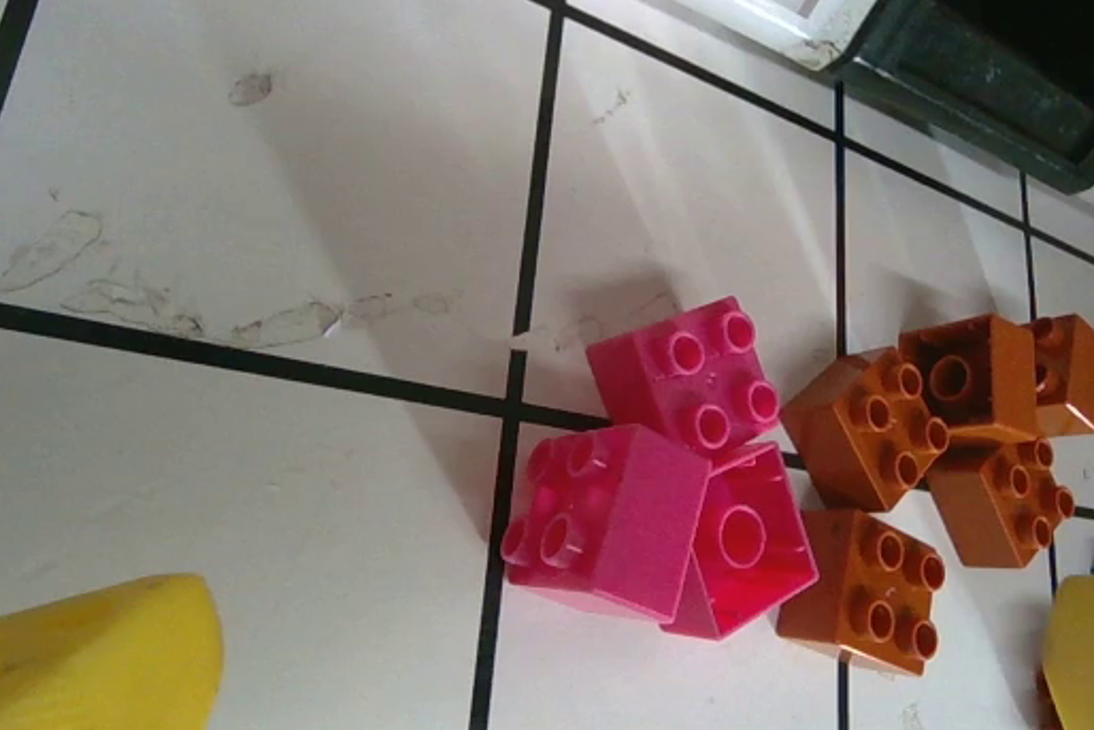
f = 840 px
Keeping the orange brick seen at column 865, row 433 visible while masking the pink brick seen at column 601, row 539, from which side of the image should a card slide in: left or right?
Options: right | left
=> left
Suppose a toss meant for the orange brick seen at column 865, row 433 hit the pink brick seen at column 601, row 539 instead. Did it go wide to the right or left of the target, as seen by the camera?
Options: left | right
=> left
